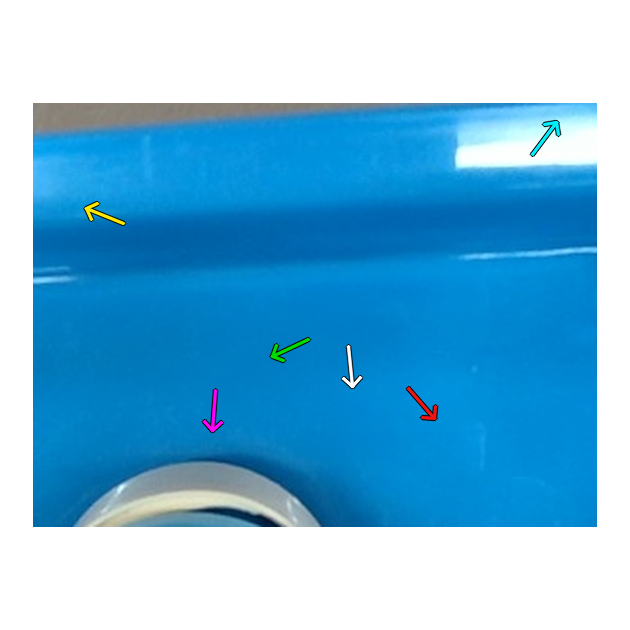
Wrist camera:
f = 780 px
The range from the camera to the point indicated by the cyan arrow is 4.6 in.
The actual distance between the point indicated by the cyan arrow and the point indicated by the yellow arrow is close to 2.8 in.
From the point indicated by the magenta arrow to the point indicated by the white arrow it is 1.2 in.
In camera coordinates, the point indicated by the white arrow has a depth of 6.1 in.
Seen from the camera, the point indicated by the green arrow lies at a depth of 6.1 in.
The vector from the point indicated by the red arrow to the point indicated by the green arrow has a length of 1.3 in.
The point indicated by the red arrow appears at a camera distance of 6.1 in.
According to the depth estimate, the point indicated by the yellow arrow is 4.7 in from the camera.
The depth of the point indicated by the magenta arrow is 6.2 in.
